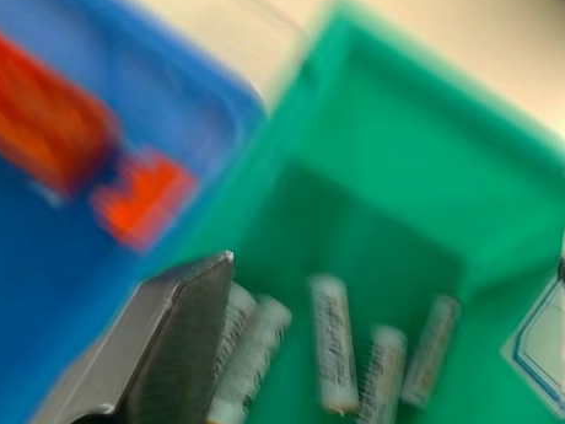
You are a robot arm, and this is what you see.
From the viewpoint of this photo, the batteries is 0.194 metres away.
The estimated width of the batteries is 0.015 metres.
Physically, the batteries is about 0.056 metres in length.
